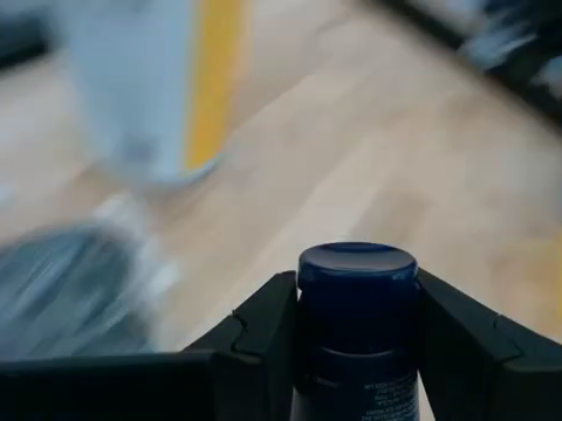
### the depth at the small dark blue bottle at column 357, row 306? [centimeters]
8.1 centimeters

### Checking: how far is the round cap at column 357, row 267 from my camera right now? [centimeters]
8.5 centimeters

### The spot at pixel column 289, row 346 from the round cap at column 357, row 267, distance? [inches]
0.9 inches

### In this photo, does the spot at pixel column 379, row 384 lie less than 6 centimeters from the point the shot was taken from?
no

